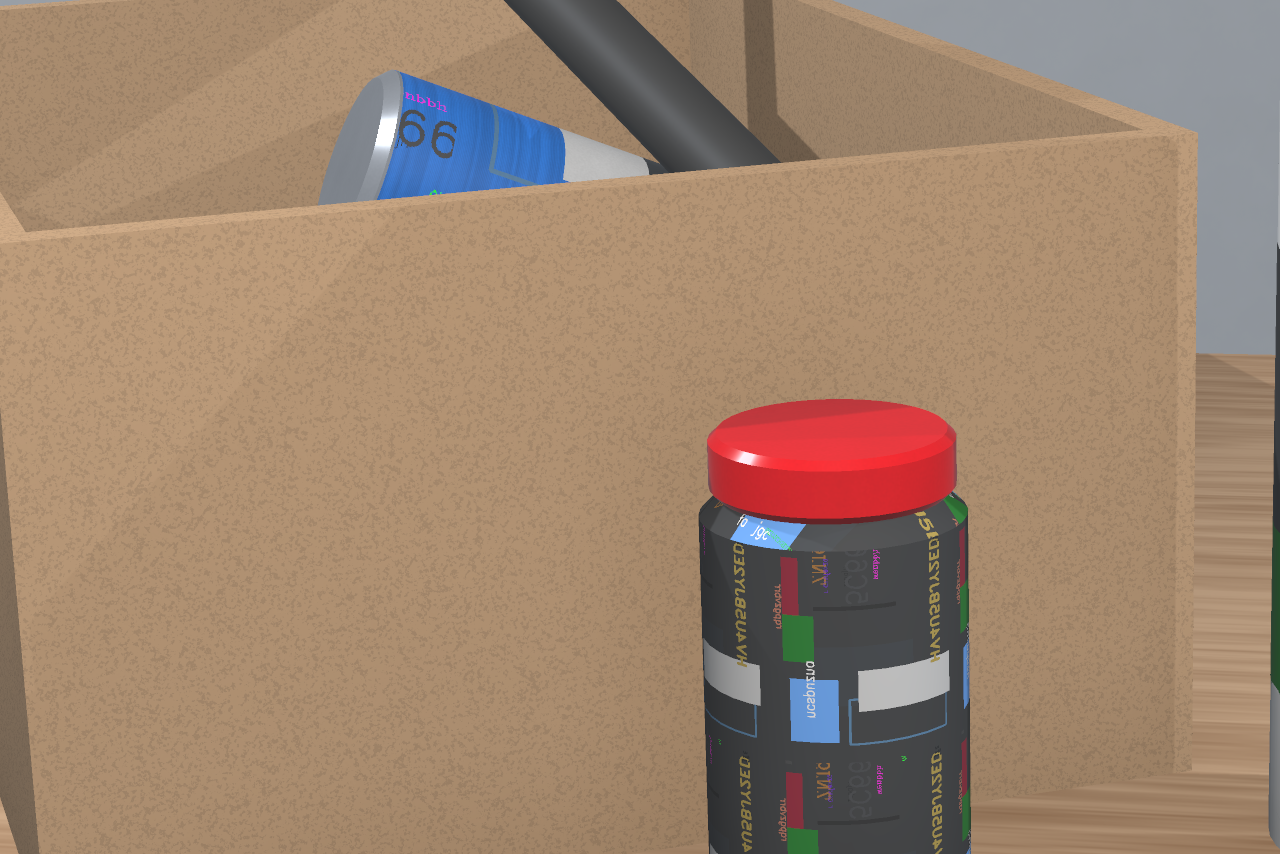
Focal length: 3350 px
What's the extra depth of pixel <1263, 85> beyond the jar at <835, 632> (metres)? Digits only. 2.744
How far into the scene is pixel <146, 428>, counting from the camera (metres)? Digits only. 0.778
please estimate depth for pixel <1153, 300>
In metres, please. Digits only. 0.845
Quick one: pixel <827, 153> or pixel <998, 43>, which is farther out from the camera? pixel <998, 43>
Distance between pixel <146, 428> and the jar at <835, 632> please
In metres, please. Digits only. 0.166
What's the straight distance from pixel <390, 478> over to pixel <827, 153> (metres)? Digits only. 0.318
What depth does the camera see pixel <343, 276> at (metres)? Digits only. 0.782
